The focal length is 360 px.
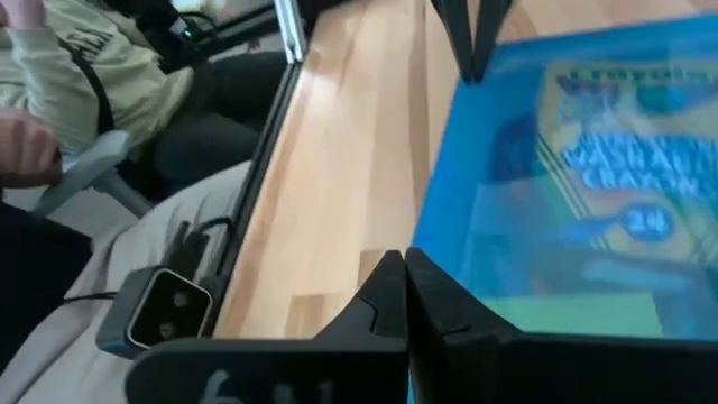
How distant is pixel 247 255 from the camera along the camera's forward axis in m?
0.265

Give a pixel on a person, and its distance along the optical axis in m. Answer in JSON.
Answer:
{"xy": [91, 67], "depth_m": 0.920}

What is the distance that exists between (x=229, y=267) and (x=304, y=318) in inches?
3.25

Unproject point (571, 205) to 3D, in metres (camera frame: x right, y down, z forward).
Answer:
(0.097, 0.001, 0.169)

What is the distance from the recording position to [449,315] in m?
0.067

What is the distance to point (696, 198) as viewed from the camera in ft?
0.498

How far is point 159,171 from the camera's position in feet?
3.460

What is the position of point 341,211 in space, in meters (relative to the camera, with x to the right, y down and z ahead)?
(-0.015, 0.005, 0.255)

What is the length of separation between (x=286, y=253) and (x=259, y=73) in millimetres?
899

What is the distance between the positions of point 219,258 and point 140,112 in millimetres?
979

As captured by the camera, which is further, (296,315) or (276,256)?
(276,256)

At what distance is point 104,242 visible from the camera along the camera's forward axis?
69.6 cm

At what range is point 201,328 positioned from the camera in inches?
8.79

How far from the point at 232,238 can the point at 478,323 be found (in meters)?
0.246

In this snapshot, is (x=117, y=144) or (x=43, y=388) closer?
(x=43, y=388)

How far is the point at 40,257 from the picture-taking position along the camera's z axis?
1.962ft

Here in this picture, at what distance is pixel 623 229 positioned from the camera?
0.506ft
